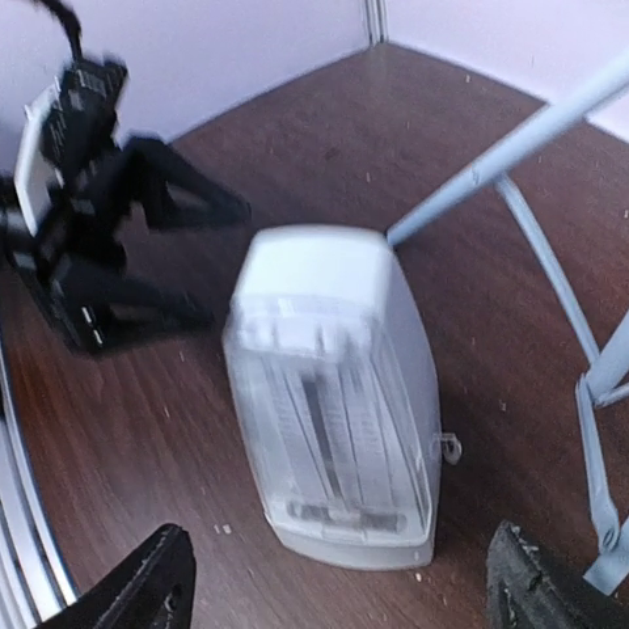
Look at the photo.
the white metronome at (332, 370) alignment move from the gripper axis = left: 0.1 in, up: 1.2 in
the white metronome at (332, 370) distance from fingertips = 1.7 in
